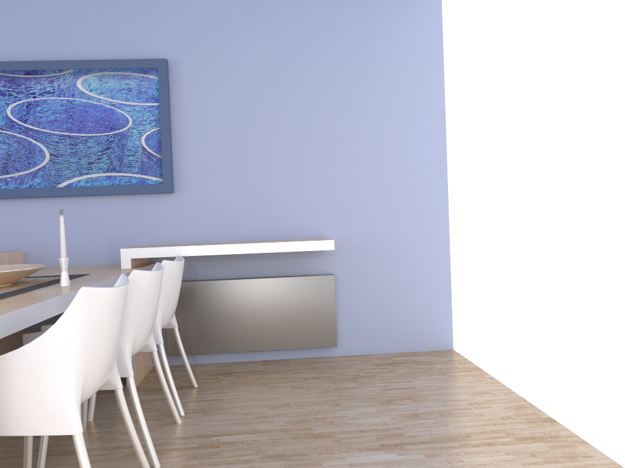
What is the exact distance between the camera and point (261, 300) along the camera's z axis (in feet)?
12.2

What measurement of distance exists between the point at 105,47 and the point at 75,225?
1.23m

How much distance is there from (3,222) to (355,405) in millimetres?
2643

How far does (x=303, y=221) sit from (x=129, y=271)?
126 centimetres

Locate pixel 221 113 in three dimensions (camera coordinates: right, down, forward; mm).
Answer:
(-631, -838, 3743)

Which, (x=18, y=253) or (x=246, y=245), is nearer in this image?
(x=246, y=245)

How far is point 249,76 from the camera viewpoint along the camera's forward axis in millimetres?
3752

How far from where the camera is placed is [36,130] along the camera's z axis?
3.59 m

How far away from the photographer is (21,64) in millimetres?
3571

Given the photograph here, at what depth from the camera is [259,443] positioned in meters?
2.36

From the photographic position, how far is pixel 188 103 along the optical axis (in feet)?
12.2

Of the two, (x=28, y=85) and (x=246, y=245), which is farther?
(x=28, y=85)

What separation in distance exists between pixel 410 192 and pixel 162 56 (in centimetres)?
196

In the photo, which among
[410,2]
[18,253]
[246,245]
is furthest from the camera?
[410,2]

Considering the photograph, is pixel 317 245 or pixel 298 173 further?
pixel 298 173

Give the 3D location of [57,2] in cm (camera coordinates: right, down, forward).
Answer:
(-172, -157, 365)

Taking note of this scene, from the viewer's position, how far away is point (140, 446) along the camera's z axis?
2032mm

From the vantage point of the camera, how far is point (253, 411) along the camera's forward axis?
9.06 ft

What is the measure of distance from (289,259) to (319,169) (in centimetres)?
67

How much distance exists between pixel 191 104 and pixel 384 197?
1489 mm

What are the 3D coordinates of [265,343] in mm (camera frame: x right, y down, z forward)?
(-325, 752, 3714)

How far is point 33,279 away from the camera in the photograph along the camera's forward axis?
2745mm

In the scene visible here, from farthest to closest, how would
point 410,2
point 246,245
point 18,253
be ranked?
point 410,2
point 18,253
point 246,245
